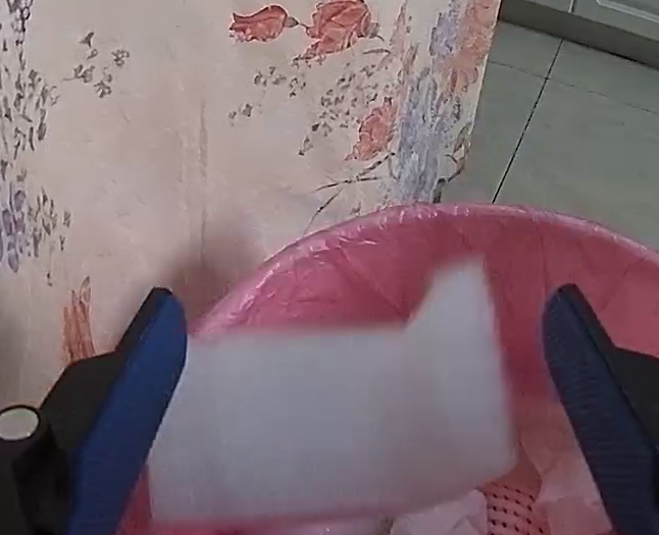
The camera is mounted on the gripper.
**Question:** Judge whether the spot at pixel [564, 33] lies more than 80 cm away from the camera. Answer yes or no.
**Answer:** yes

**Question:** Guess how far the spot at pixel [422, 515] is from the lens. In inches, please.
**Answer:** 11.5 in

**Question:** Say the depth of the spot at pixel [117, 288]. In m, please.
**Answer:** 0.232 m

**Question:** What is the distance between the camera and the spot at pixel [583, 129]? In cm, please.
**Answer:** 141.0 cm

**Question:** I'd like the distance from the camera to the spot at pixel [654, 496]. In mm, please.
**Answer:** 71 mm

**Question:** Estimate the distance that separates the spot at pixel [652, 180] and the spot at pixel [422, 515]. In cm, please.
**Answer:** 125.8 cm

